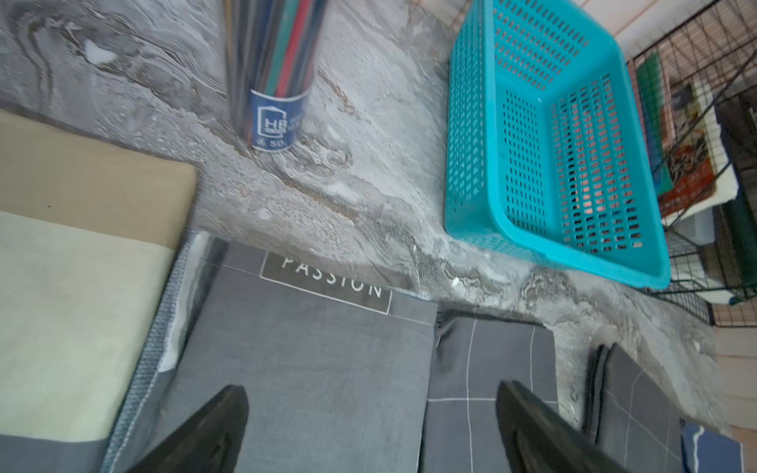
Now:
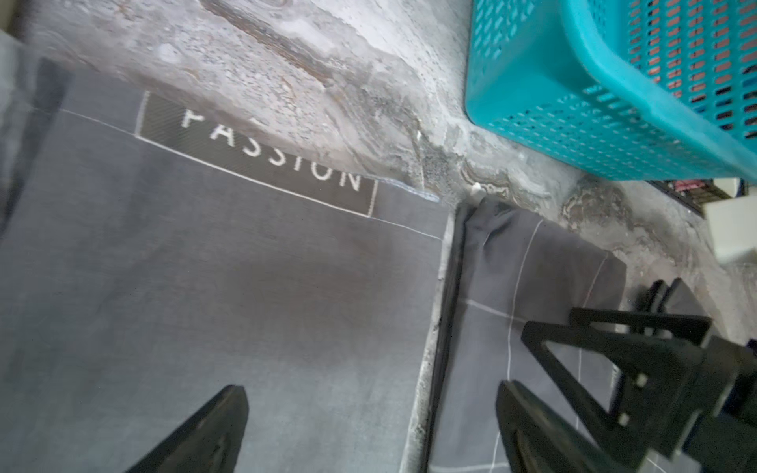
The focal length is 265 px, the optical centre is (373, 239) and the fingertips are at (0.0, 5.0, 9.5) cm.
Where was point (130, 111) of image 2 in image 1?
[258, 263]
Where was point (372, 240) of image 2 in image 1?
[389, 329]
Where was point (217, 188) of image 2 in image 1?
[297, 301]
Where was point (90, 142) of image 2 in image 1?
[237, 282]
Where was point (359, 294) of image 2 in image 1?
[381, 366]
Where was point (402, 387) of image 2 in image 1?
[411, 431]
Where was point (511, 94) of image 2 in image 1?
[472, 229]
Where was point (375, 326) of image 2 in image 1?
[392, 388]
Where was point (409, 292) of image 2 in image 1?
[414, 363]
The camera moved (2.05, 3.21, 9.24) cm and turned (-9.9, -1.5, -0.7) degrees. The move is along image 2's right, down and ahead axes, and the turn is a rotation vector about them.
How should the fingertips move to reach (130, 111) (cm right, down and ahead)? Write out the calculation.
Same point in image 1: (258, 263)
Lens distortion: small
Without the rotation = (258, 263) rotated by (9.9, 1.5, 0.7) degrees = (266, 216)
Disparity in x = 266 - 130 = 136 px
Pixels from centre = 266 - 373 = -107 px
Depth = (focal length × move right - pixels from centre × move ahead) / disparity = (265 × 2.05 - (-107) × 9.24) / 136 = (543.25 - (-988.68)) / 136 = 1531.93 / 136 = 11.3 cm
Right of the camera ≈ -10.4 cm
Down from the camera ≈ -5.1 cm
From the fingertips = (right, down, depth) - fingertips = (-10.4, -5.1, 11.3) - (0.0, 5.0, 9.5) = (-10.4, -10.1, 1.8) cm
Between the fingers? no
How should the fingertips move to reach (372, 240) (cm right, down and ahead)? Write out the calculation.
Same point in image 1: (389, 329)
Lens distortion: small, but non-square pixels can throw off triangulation
Depth ≈ 15.1 cm
Right of the camera = (x - centre x) × depth / focal length = (372 - 373) × 15.1 / 265 = -0.1 cm
Down from the camera = (y - centre y) × depth / focal length = (240 - 239) × 15.1 / 265 = 0.1 cm
From the fingertips = (right, down, depth) - fingertips = (-0.1, 0.1, 15.1) - (0.0, 5.0, 9.5) = (-0.1, -4.9, 5.6) cm
Between the fingers? no
